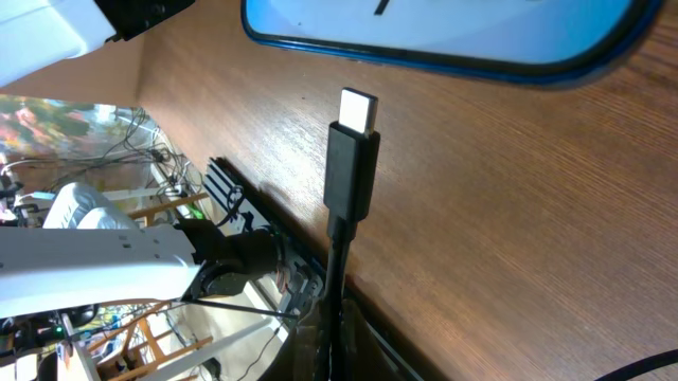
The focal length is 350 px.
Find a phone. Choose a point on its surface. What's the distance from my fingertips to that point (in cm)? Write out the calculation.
Where the fingertips would meet: at (335, 315), depth ≈ 9.5 cm
Phone: at (523, 41), depth ≈ 28.9 cm
Ahead = object depth - fingertip depth = 28.9 - 9.5 = 19.4 cm
Right of the fingertips ≈ 15.9 cm
Down from the fingertips ≈ -16.0 cm
Distance = √(ahead² + right² + down²) = √(19.4² + 15.9² + (-16.0)²) = 29.8 cm
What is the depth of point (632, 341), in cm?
26.2
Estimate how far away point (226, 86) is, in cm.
57.1
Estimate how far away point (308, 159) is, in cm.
46.2
